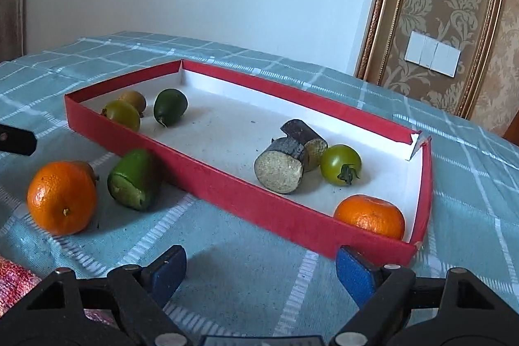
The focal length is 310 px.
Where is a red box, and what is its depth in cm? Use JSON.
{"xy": [223, 186], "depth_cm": 18.7}
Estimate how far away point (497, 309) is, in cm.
5.9
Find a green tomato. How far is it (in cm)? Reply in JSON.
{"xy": [341, 164], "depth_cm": 23.2}
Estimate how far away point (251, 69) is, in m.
0.49
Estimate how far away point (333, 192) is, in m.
0.24
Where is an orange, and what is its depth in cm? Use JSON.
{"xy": [369, 215], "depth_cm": 17.1}
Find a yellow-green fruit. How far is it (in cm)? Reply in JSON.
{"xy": [123, 114], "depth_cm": 23.5}
